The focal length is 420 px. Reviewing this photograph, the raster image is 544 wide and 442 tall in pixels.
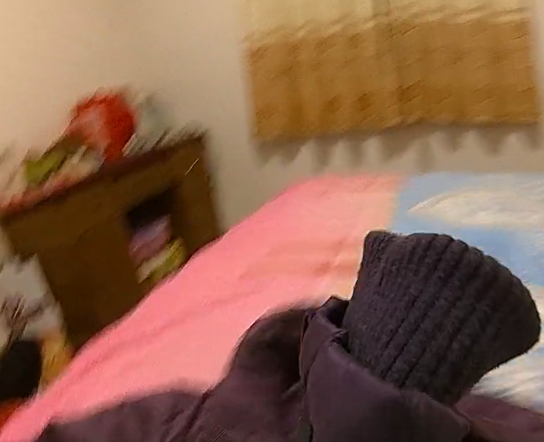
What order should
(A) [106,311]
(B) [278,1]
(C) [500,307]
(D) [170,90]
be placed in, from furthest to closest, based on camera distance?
(D) [170,90] → (B) [278,1] → (A) [106,311] → (C) [500,307]

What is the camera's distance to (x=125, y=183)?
5.928 ft

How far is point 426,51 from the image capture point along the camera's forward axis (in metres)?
1.769

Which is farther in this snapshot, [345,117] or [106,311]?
[345,117]

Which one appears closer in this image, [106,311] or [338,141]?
[106,311]

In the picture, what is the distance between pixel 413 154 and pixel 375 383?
208.8 centimetres

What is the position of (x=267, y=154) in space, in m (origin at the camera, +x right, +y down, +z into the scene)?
(-0.033, -0.369, 2.305)

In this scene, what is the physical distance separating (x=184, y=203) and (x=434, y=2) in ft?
5.202

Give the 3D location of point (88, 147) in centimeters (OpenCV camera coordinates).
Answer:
(-91.9, -40.2, 192.2)

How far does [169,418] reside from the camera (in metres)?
0.356

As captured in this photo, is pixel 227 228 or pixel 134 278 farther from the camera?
pixel 227 228

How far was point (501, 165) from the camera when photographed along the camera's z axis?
72.23 inches

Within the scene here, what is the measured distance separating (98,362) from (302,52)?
1839mm

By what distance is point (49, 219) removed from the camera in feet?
5.059

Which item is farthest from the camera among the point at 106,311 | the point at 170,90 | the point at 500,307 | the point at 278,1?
the point at 170,90

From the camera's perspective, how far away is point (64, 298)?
1660 millimetres

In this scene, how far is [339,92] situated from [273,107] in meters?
0.355

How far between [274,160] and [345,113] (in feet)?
1.596

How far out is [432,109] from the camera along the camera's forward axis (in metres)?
1.841

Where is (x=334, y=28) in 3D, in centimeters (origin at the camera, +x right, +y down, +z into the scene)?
(25.4, -97.2, 191.1)

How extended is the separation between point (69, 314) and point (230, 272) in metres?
1.281

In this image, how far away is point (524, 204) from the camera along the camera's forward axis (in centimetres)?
83.4

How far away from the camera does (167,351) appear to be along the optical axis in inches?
21.03
